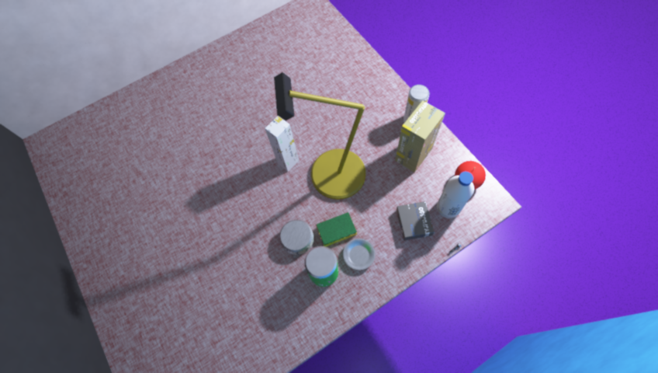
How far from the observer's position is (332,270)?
90.7cm

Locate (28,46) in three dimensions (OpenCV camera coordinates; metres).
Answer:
(-0.765, -0.356, 1.034)

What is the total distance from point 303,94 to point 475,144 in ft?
4.470

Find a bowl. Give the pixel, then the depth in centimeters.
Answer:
[359,254], 102.5 centimeters

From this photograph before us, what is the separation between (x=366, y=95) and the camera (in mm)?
1226

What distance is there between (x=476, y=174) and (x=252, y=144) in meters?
0.621

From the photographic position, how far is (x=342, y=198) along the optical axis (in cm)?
108.3

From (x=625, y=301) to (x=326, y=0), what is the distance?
5.325 feet

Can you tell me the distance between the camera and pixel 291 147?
1.058m

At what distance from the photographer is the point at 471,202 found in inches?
42.11

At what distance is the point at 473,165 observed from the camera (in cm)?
103.6

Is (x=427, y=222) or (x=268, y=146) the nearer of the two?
(x=427, y=222)

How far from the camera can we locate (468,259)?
1708 millimetres

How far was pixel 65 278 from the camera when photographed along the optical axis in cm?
99.7

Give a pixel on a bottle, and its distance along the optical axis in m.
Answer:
(455,195), 0.936 m

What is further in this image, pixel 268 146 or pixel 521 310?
pixel 521 310

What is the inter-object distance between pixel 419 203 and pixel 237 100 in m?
0.630

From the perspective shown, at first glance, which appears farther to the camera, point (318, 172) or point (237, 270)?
point (318, 172)

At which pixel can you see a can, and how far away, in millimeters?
[321,266], 912 millimeters

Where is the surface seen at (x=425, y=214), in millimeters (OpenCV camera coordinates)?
(245, 70, 1032)
